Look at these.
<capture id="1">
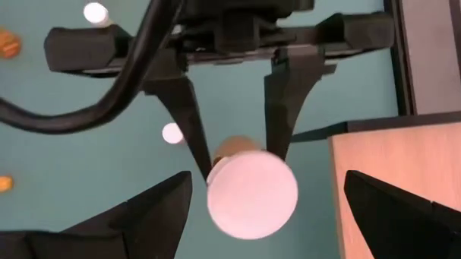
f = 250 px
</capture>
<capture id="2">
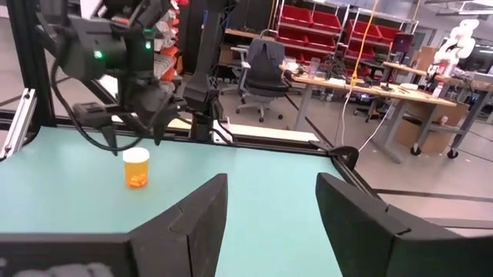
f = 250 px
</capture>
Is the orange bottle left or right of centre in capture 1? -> left
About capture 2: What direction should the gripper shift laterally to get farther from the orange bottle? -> right
